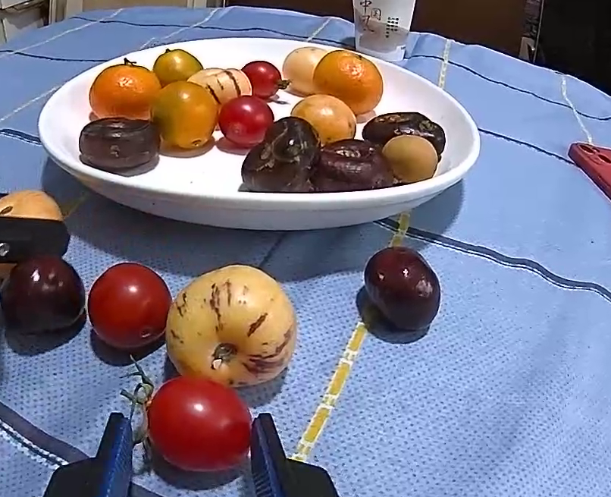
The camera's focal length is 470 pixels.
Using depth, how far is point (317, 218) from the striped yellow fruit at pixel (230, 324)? about 0.066 m
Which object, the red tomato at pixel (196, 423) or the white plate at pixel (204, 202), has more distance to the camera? the white plate
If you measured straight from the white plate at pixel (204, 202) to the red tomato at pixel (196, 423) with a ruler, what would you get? about 0.089 m
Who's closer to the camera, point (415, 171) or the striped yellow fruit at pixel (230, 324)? the striped yellow fruit at pixel (230, 324)
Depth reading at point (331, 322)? about 0.178 m
